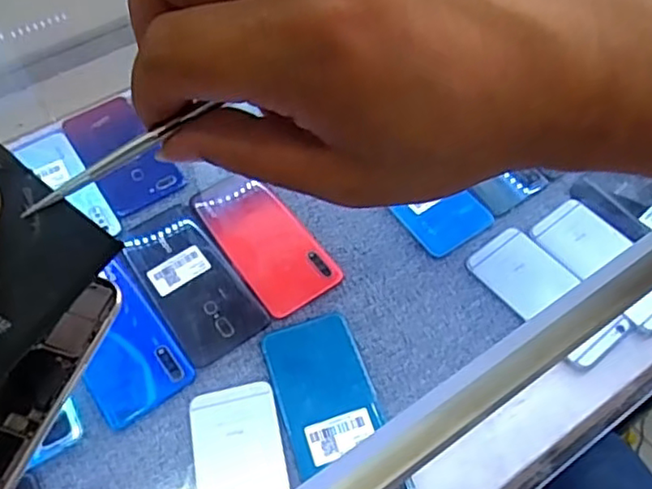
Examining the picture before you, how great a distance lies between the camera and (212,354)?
20.82 inches

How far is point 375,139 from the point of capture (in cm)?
17.2

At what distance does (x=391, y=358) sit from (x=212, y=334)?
150mm

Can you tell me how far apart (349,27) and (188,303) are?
1.416 ft

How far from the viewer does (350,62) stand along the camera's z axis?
6.13 inches

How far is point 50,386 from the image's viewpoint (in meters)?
0.228

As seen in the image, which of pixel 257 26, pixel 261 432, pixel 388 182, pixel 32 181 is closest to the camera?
pixel 257 26

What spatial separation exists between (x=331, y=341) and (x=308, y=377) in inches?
1.40

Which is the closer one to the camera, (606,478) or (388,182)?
(388,182)

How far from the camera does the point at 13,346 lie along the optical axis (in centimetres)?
19.8

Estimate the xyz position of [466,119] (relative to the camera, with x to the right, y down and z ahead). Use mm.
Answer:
(39, -34, 174)

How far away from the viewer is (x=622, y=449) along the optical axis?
59.8cm

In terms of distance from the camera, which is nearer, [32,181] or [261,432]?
[32,181]

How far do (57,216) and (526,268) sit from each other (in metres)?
0.434

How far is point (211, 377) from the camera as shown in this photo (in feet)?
1.707

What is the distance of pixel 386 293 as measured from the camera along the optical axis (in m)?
0.558

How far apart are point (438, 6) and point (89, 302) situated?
0.552 feet

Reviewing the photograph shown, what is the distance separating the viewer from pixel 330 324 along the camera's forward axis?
544 mm

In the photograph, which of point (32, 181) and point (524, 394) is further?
point (524, 394)

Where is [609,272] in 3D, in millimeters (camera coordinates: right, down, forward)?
(115, 12, 258)

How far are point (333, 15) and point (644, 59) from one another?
9.4cm

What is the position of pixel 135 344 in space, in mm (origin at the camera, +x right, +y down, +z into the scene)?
(-157, 82, 532)

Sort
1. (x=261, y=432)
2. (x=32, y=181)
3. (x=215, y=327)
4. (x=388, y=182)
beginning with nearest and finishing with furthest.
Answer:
1. (x=388, y=182)
2. (x=32, y=181)
3. (x=261, y=432)
4. (x=215, y=327)
